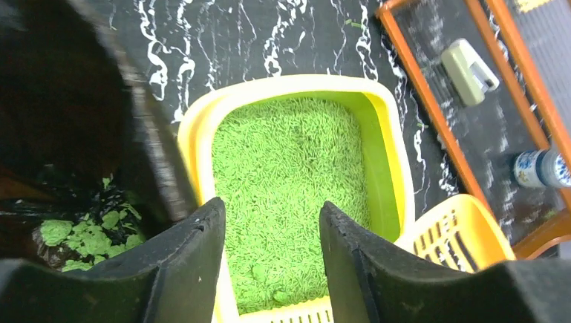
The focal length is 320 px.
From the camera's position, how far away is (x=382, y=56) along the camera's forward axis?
1.790ft

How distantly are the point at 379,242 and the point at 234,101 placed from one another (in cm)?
26.1

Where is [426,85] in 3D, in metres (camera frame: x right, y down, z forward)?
(0.234, -0.125, 0.539)

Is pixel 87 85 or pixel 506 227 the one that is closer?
pixel 87 85

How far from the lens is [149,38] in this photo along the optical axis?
0.457 metres

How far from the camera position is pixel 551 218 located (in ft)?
1.962

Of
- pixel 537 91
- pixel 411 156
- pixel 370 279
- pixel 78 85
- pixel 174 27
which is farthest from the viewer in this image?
pixel 411 156

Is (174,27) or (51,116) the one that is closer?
(51,116)

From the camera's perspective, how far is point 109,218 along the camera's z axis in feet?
1.323

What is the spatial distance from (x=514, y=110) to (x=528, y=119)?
0.091 ft

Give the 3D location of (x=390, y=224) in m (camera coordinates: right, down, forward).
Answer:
(0.150, 0.090, 0.458)

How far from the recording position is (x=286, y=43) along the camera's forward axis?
50.6 centimetres

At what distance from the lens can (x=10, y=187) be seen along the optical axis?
0.314m

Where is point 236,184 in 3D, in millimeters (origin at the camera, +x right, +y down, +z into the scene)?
(-69, 33, 453)

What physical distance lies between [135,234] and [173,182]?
11.84 inches

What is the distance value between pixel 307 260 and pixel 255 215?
10.5 cm

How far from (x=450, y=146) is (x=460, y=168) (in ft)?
0.136

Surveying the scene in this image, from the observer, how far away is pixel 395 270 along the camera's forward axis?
0.072m

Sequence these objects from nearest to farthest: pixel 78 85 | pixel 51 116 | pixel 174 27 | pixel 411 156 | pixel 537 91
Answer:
pixel 78 85, pixel 51 116, pixel 537 91, pixel 174 27, pixel 411 156

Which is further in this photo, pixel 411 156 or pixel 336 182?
pixel 411 156

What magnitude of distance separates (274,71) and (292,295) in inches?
13.31

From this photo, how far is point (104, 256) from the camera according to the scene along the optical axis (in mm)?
409

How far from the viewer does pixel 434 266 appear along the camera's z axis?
76 millimetres
